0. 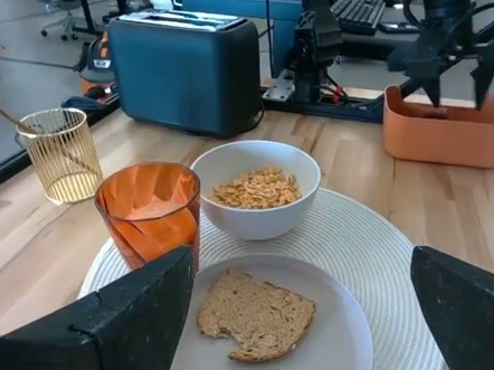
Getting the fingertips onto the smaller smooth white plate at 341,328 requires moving 5.2 centimeters to the right, 16.4 centimeters down and 16.7 centimeters forward.
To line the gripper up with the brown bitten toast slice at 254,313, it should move 2.6 centimeters to the left and 15.5 centimeters down.
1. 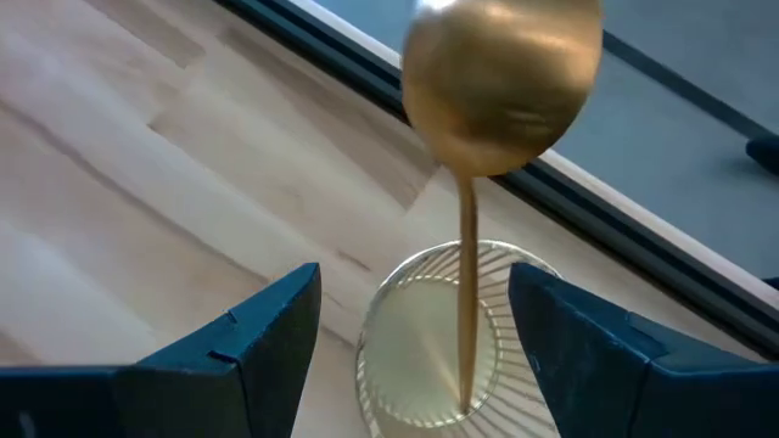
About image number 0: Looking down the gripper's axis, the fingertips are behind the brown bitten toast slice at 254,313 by 17.6 centimeters.
